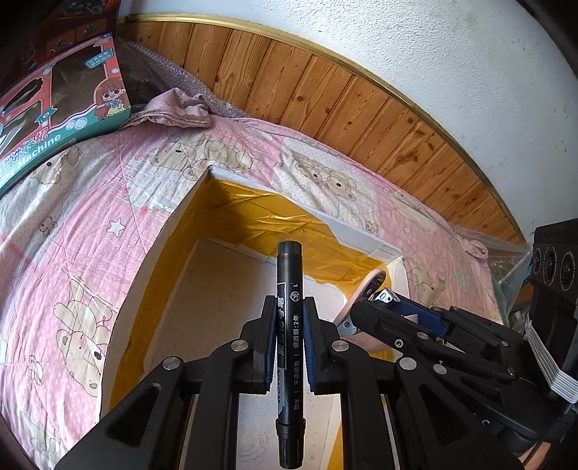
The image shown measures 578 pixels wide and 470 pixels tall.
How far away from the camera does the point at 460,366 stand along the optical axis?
68 mm

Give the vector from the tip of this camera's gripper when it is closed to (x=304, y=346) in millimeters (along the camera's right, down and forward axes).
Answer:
(8, 13, -33)

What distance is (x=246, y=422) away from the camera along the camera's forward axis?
0.181 metres

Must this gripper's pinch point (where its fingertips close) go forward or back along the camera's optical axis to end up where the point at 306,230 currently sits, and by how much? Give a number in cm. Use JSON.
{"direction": "forward", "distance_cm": 9.6}

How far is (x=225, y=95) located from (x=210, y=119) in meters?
0.081

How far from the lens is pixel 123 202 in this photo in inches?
9.83

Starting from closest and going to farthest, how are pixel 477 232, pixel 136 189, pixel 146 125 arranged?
pixel 136 189 < pixel 146 125 < pixel 477 232

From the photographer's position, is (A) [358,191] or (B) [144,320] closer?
(B) [144,320]

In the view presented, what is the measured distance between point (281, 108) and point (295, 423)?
0.533 metres

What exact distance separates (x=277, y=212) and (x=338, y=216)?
22.2 centimetres

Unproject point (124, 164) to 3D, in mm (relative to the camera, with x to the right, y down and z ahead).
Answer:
(-273, -135, 278)

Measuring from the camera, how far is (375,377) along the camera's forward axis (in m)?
0.061

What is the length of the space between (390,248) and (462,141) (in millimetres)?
459

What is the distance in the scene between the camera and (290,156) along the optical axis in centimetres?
43.6

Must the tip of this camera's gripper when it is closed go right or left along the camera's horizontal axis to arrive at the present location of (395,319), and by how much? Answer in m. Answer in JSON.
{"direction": "right", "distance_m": 0.061}

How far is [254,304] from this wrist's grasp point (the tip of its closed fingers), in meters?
0.138

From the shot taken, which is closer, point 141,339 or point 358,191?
point 141,339

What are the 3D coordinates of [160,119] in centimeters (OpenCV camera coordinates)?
(-22.9, -22.4, 30.3)

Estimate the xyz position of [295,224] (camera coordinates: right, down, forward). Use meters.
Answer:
(0.007, -0.021, 0.222)

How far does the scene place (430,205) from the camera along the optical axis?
57.2 centimetres

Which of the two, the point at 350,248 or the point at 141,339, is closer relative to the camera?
the point at 141,339

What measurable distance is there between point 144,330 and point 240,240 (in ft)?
0.495

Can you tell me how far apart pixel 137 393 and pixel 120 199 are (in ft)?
0.994

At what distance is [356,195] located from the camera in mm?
466

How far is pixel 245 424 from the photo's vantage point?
0.178m

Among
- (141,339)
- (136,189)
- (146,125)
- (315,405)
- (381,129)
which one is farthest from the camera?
(381,129)

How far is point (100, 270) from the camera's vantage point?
0.196 m
